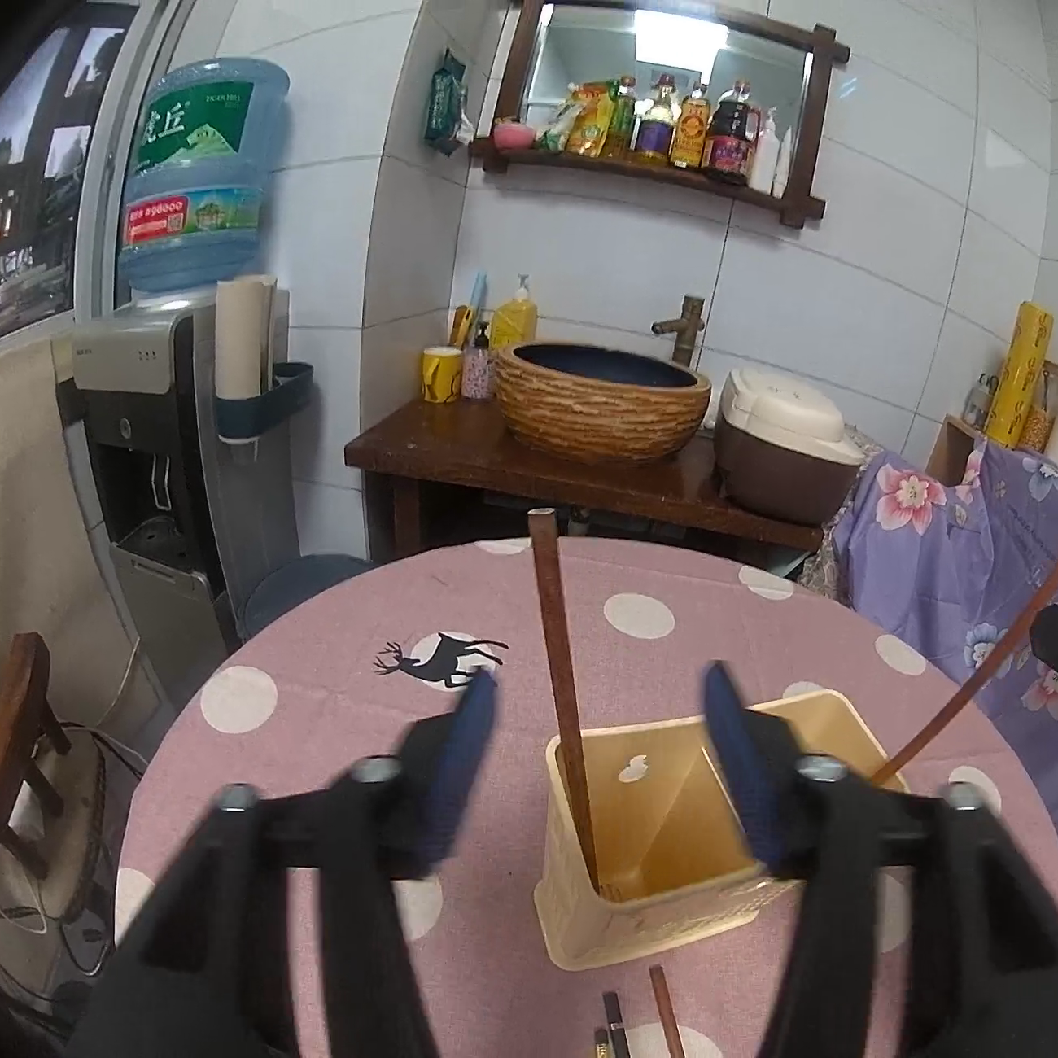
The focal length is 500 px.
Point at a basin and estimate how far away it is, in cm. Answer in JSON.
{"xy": [602, 408], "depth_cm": 70.8}
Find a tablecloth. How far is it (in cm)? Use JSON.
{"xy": [338, 701], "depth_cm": 33.1}
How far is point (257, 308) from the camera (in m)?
0.486
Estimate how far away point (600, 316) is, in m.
1.030
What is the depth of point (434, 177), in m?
0.726
